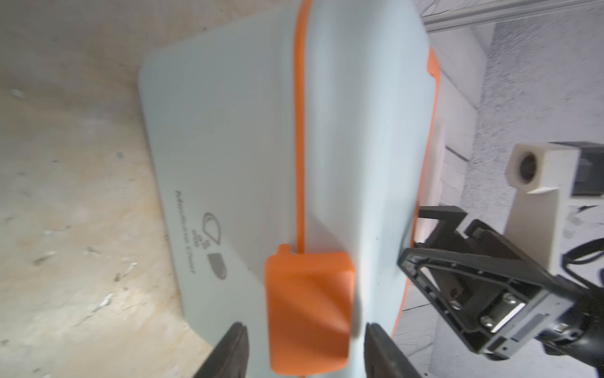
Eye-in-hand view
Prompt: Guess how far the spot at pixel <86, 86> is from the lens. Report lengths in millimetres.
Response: 125 mm.

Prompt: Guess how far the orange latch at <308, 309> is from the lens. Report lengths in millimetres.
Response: 83 mm.

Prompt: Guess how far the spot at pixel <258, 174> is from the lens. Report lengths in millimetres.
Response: 97 mm.

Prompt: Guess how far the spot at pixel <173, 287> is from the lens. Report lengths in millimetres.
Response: 182 mm.

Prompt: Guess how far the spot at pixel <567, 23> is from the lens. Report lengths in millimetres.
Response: 533 mm.

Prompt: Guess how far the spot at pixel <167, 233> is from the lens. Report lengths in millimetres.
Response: 172 mm.

